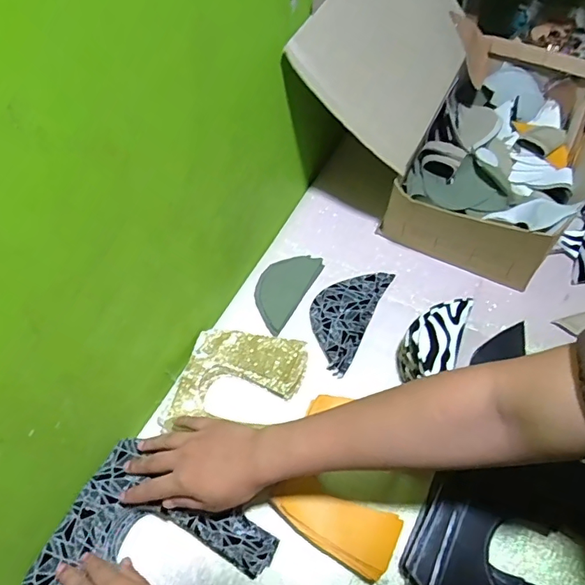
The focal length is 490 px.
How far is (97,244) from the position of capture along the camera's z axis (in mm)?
381

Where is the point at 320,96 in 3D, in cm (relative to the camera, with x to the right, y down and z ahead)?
(3.1, -21.2, 52.4)

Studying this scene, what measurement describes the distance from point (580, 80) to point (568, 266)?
26.7cm

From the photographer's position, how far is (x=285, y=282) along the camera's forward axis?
62.2 centimetres

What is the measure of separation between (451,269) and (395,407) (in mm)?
311

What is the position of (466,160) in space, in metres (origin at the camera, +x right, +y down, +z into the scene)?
(0.235, -0.178, 0.648)

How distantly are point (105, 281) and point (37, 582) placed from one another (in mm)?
285

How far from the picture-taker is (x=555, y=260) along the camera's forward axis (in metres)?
0.609

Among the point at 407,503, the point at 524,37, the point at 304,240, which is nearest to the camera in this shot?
the point at 407,503

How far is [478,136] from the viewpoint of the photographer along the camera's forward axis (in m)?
0.751

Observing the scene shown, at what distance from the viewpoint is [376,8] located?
2.089 feet

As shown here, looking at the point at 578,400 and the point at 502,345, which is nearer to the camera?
the point at 578,400

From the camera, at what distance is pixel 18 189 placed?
31.4 centimetres

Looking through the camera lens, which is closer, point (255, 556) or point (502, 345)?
point (255, 556)

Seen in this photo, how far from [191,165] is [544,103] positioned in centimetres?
53.2

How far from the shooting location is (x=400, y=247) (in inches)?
25.32

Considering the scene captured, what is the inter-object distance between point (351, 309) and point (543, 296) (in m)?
0.236

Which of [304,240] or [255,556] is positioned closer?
[255,556]

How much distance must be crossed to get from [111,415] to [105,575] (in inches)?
5.59

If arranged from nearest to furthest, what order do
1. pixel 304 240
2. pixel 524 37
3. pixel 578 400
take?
pixel 578 400 → pixel 304 240 → pixel 524 37

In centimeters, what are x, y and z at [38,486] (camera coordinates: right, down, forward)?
(-22.4, 17.1, 43.8)

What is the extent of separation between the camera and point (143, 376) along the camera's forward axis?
51.5 centimetres

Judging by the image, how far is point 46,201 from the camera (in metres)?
0.333
